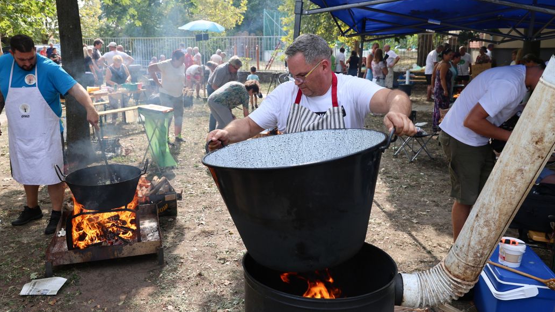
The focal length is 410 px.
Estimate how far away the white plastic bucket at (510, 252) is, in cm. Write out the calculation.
Edges: (512, 237), (512, 267)
Actual span ≈ 22.9 cm
Span in the image = 267 - 237 = 30 px
Distance = focal length · actual span / span in the image = 410 · 22.9 / 30 = 313.0 cm
